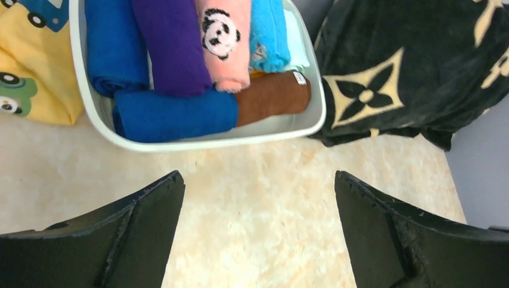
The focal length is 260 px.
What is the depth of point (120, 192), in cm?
33.2
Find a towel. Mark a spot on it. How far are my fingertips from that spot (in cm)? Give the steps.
Where the fingertips would meet: at (258, 177), depth ≈ 14.9 cm
Towel: at (168, 24), depth ≈ 29.9 cm
Ahead = object depth − fingertip depth = 29.9 − 14.9 = 15.0 cm
Right of the fingertips ≈ -10.4 cm
Down from the fingertips ≈ -15.8 cm
Total distance = √(ahead² + right² + down²) = √(15.0² + (-10.4)² + (-15.8)²) = 24.1 cm
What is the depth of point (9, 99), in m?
0.285
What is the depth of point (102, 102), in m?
0.323
